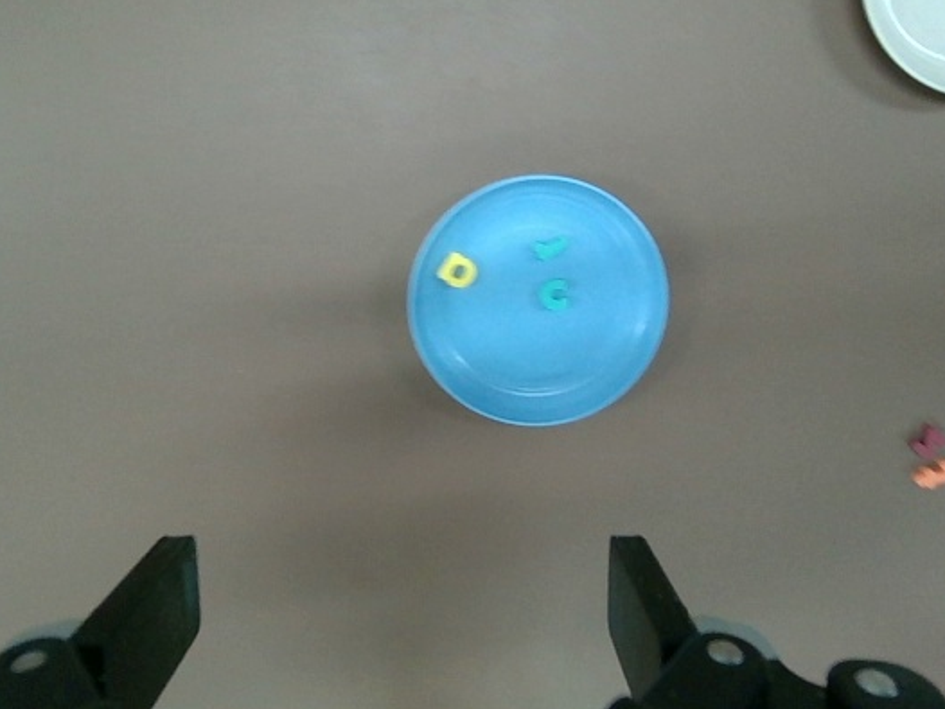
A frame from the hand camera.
Looking through the camera, the blue plate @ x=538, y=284 is about 54.8 centimetres away.
In the left-right direction, the blue plate is displaced from the claw by 7.9 centimetres right.
Measured in the wrist cam image, the blue plate's vertical distance from the end effector's aim line is 3.1 centimetres up.
